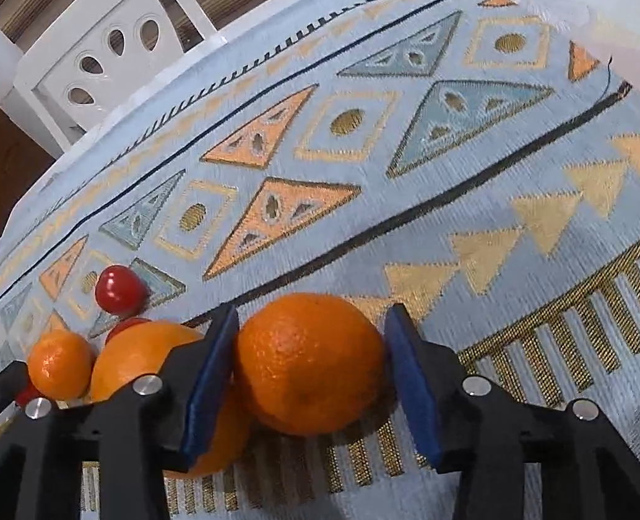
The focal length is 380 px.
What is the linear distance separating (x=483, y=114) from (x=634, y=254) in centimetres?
8.9

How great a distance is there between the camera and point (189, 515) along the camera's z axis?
125 mm

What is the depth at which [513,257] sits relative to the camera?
120 millimetres

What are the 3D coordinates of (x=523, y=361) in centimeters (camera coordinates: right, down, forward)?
(6.3, 3.3, 10.3)

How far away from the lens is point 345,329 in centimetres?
10.3

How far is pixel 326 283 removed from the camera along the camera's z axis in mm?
151

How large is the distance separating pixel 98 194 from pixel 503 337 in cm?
30.6

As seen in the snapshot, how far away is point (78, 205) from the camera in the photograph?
29.0cm

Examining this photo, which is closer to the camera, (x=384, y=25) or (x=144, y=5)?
(x=384, y=25)

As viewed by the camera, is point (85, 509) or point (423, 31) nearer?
point (85, 509)

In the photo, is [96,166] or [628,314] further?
[96,166]

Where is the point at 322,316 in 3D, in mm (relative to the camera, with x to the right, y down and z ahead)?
(1, 15, 104)

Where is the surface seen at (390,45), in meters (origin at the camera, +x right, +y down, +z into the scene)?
(0.042, -0.125, 0.197)

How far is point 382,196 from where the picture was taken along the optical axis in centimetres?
15.6

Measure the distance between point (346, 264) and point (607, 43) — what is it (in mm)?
177

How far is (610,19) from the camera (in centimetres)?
14.0

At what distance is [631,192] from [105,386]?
191 millimetres

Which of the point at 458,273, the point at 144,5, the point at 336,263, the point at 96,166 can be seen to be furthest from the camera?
the point at 144,5

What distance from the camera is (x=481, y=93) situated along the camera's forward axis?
0.153 m

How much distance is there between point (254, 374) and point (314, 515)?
0.058 metres

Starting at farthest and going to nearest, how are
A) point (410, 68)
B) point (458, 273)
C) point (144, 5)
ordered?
point (144, 5) > point (410, 68) > point (458, 273)

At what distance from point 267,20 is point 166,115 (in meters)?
0.153

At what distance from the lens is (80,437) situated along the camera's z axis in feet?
0.214
